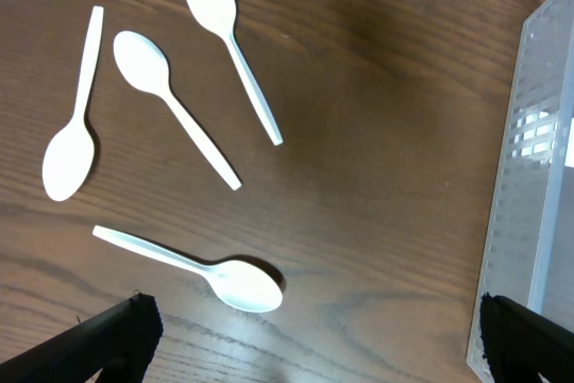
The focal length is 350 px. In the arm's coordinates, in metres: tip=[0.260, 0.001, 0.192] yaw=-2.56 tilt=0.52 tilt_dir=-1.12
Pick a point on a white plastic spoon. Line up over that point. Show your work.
White plastic spoon: pixel (218, 17)
Going straight down, the gripper lands at: (297, 245)
Gap right in the picture: about -0.070 m
Gap up in the picture: about 0.194 m
Picture right, in the arm's axes = (cos(yaw), sin(yaw)) = (cos(-2.56), sin(-2.56)) = (-0.836, -0.549)
Picture up, in the arm's axes = (-sin(yaw), cos(yaw)) = (0.549, -0.836)
Move = gap right * picture right + gap up * picture up = -0.070 * (-0.836, -0.549) + 0.194 * (0.549, -0.836) = (0.165, -0.124) m
New position = tip + move = (0.260, 0.001) + (0.165, -0.124) = (0.425, -0.123) m
Distance to move = sqrt(0.165^2 + (-0.124)^2) = 0.206 m
Lined up before the move (within 0.02 m)? 0.206 >= 0.02, so no
